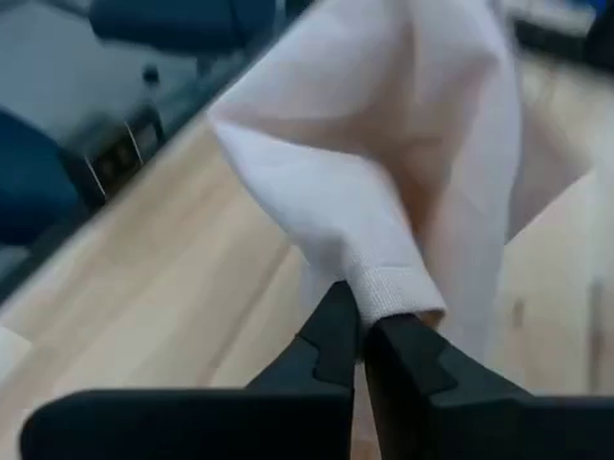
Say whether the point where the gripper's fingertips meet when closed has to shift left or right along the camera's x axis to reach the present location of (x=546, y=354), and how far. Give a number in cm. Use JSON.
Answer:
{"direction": "right", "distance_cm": 14.9}

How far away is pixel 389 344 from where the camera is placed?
77mm

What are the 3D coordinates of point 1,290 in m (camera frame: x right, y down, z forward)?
(-0.196, 0.039, 0.269)

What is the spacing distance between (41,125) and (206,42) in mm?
757

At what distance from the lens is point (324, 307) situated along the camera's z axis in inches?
3.49

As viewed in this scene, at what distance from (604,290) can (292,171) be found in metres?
0.303

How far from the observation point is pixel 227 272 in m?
0.291

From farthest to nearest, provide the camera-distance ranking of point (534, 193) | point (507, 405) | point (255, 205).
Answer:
point (255, 205)
point (534, 193)
point (507, 405)

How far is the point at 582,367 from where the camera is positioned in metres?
0.270

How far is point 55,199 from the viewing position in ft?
2.113

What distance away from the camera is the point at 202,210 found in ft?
1.053

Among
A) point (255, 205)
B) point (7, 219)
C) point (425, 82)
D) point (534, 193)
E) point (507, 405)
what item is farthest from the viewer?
point (7, 219)

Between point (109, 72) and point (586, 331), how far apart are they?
187.4 centimetres

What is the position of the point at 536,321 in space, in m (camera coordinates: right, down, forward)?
(0.164, 0.065, 0.288)

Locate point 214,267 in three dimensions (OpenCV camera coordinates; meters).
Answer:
(-0.065, 0.026, 0.292)

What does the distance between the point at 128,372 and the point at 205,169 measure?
0.170 meters

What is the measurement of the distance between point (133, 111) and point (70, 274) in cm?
12.9

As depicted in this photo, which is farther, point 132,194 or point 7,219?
point 7,219

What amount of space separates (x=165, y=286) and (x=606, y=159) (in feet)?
1.408

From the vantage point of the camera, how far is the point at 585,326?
0.946 ft

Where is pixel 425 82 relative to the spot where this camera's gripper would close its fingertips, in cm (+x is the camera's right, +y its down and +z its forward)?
(2.4, -6.6, 2.3)

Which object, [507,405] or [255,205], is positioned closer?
[507,405]

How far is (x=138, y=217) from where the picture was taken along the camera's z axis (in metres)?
0.312

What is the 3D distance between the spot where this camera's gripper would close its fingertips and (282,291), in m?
0.181

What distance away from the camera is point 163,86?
5.494ft

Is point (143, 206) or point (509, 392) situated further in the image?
point (143, 206)

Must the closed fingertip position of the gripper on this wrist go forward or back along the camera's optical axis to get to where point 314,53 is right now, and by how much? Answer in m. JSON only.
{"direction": "forward", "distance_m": 0.026}
